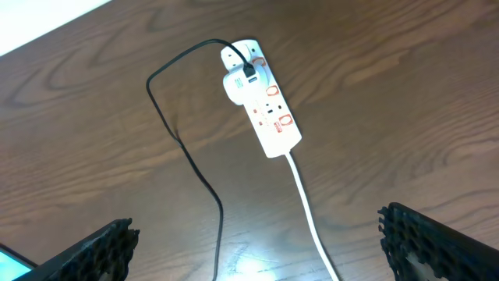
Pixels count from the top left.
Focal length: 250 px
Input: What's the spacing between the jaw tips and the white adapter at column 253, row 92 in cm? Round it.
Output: 32
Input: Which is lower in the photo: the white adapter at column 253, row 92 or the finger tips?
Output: the finger tips
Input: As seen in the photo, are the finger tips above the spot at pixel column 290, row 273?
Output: yes
